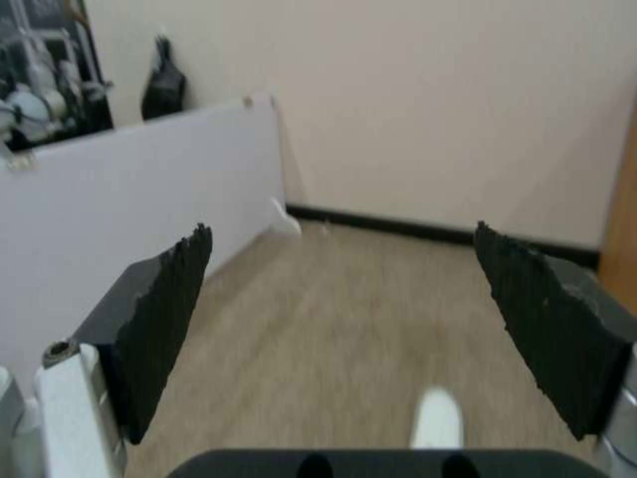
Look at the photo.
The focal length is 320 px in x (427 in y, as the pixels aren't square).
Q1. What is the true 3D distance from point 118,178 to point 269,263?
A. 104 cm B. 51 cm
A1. B. 51 cm

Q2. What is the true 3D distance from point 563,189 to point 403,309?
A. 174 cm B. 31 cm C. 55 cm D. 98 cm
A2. C. 55 cm

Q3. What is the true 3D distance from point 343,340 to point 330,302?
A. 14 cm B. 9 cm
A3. A. 14 cm

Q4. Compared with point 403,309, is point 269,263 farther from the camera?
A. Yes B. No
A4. A. Yes

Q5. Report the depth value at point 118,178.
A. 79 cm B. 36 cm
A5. A. 79 cm

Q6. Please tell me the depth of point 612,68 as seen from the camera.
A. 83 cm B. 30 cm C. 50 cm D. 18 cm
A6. A. 83 cm

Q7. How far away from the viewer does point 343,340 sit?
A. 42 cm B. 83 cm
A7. B. 83 cm

